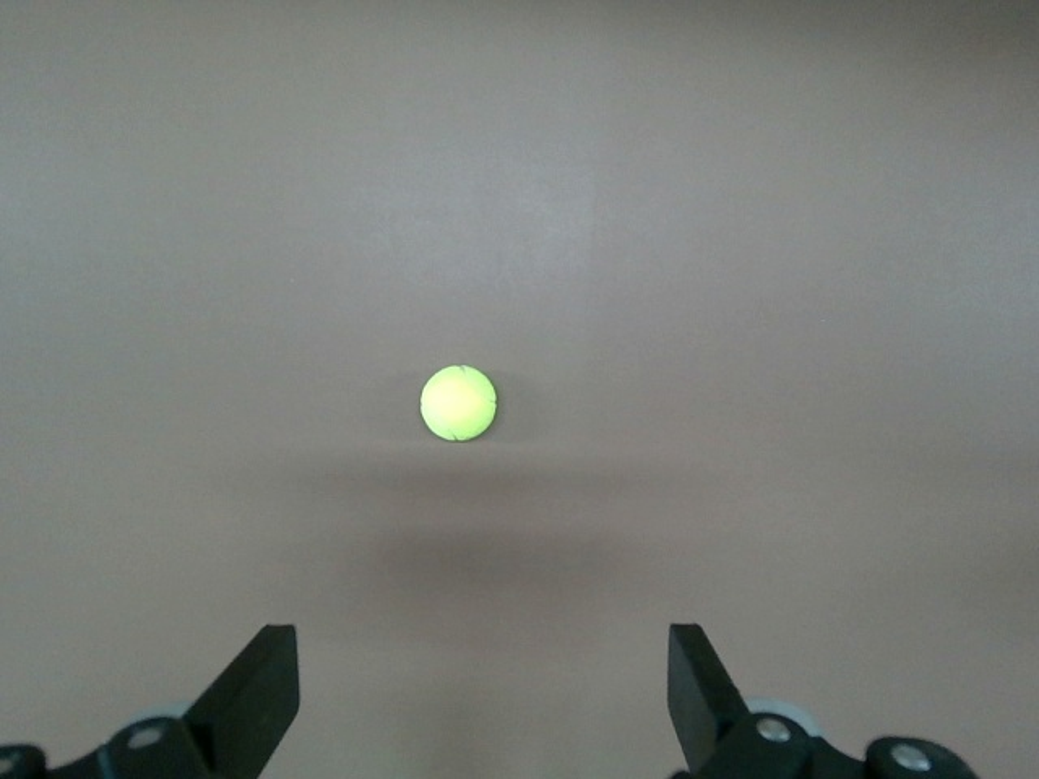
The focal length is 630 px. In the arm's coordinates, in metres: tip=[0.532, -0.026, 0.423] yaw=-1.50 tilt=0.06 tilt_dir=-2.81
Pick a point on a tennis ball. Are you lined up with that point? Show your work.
Tennis ball: pixel (460, 401)
Where the gripper would land: (506, 395)
Offset right in the image ≈ -0.038 m
Offset up in the image ≈ 0.004 m
Image right, in the arm's axes = (cos(yaw), sin(yaw)) = (cos(-1.50), sin(-1.50)) = (0.071, -0.997)
Image up, in the arm's axes = (-sin(yaw), cos(yaw)) = (0.997, 0.071)
Move = offset right * image right + offset up * image up = -0.038 * (0.071, -0.997) + 0.004 * (0.997, 0.071) = (0.001, 0.038) m
Goal = tip + move = (0.532, -0.026) + (0.001, 0.038) = (0.533, 0.012) m
Length of the move = sqrt(0.001^2 + 0.038^2) = 0.038 m
Lined up (within 0.02 m)? 0.038 >= 0.02, so no
